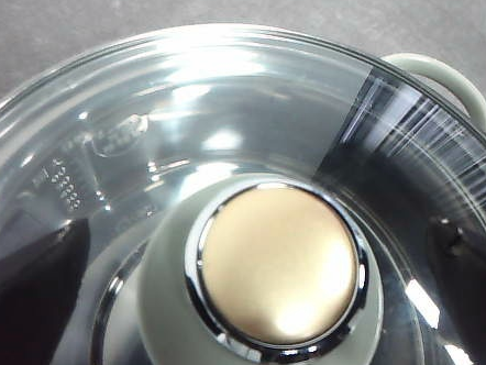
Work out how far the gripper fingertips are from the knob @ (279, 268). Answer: 12 mm
